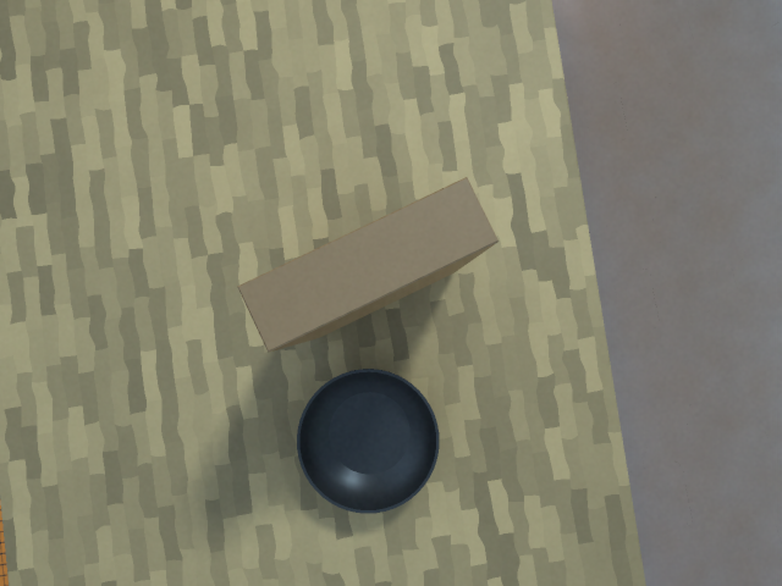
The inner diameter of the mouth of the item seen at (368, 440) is 10.6 centimetres.
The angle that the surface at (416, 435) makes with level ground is 32°.
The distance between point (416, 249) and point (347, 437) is 22.0 centimetres.
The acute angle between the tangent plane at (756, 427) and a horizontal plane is 90°.
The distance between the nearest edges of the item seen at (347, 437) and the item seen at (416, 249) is 3.4 centimetres.
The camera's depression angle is 87°.
